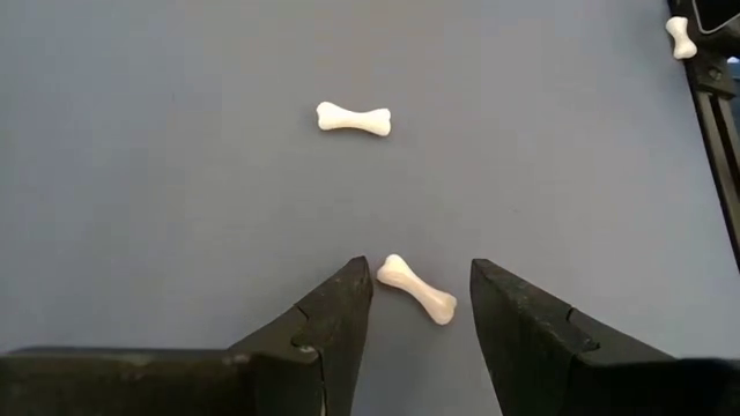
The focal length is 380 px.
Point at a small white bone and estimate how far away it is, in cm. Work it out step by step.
Location: (416, 290)
Opposite edges: (383, 264), (454, 316)
Apparent span = √((454 − 383)² + (316 − 264)²) = 88 px
True span ≈ 2.5 cm
Distance from the camera = focal length × true span ÷ apparent span = 380 × 2.5 ÷ 88 = 10.8 cm
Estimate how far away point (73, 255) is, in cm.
9.4
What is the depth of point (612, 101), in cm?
16.7
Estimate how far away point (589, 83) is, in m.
0.168
